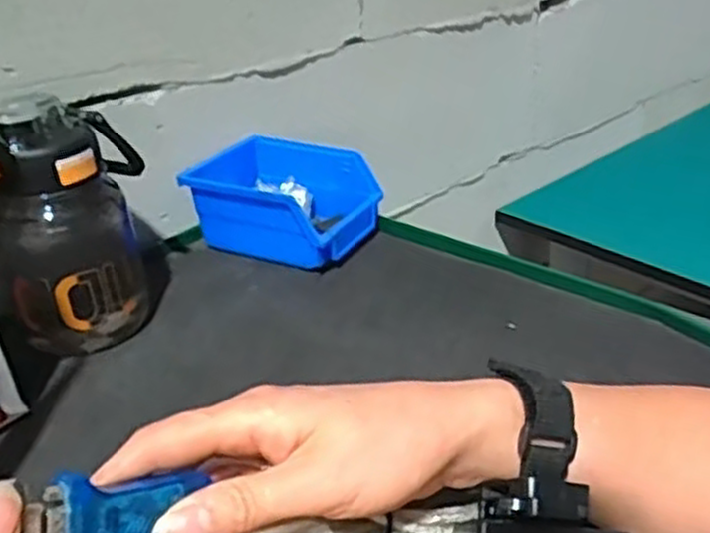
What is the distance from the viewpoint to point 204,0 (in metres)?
0.67

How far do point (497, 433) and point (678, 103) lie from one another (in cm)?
113.0

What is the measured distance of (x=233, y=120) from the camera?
2.360 feet

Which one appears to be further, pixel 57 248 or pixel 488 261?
pixel 488 261

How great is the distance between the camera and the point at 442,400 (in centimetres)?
31.1

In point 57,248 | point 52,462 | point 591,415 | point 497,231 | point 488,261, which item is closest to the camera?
point 591,415

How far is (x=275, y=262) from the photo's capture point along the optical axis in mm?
657

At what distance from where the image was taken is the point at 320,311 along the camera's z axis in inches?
22.96

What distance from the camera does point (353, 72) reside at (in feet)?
2.63

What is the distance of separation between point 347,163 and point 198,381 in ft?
0.82

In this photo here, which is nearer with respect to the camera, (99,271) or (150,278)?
(99,271)

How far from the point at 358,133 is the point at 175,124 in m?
0.22

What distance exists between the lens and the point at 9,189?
511 millimetres

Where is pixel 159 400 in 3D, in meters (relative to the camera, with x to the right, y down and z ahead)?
(-0.124, 0.087, 0.510)

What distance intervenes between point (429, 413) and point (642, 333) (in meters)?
0.28

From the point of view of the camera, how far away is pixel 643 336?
1.693ft

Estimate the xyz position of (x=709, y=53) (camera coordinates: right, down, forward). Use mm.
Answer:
(619, -373, 1260)

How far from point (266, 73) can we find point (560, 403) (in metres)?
0.50

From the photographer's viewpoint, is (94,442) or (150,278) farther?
(150,278)

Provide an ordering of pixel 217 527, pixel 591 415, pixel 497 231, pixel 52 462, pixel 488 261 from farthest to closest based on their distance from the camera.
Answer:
pixel 497 231 > pixel 488 261 > pixel 52 462 > pixel 591 415 > pixel 217 527

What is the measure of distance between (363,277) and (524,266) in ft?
0.43

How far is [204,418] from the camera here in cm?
30.5

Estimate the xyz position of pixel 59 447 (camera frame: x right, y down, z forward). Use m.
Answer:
(-0.173, 0.107, 0.478)
